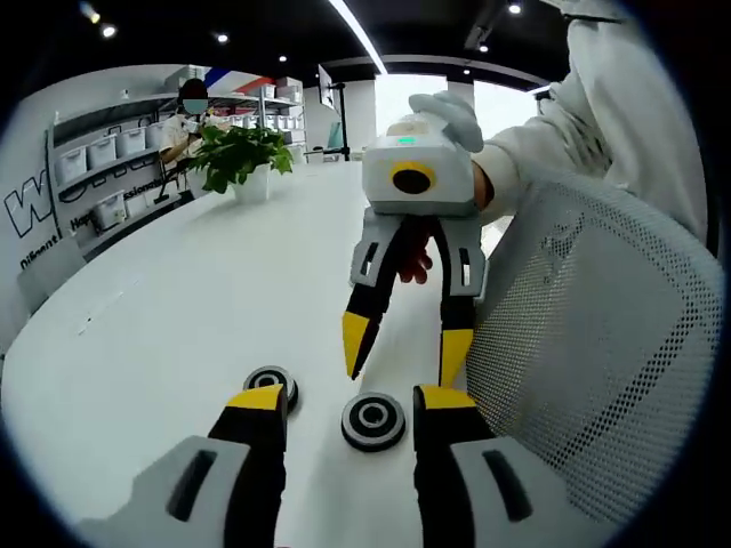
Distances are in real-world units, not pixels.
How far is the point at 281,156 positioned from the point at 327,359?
67.6cm

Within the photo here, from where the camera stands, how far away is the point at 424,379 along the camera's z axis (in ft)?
0.60

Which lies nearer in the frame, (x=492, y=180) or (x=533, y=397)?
(x=533, y=397)

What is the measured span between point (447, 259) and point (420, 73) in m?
5.47

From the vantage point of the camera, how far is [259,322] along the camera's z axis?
249 mm

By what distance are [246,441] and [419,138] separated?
0.16 metres

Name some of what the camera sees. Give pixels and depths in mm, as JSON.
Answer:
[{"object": "potted plant", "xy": [241, 154], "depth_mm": 618}]

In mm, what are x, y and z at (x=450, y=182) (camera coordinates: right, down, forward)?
(54, -57, 129)

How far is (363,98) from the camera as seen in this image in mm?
4072

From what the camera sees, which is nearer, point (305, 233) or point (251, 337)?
point (251, 337)

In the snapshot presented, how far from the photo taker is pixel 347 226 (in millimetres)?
479

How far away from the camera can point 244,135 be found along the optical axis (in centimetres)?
60.9

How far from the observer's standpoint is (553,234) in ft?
0.55

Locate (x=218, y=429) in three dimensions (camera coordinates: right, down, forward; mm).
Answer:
(-53, 57, 65)

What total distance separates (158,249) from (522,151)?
0.79m

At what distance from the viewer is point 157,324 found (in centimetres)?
24.0

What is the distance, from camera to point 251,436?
67 millimetres

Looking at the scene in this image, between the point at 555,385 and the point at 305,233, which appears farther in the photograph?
the point at 305,233
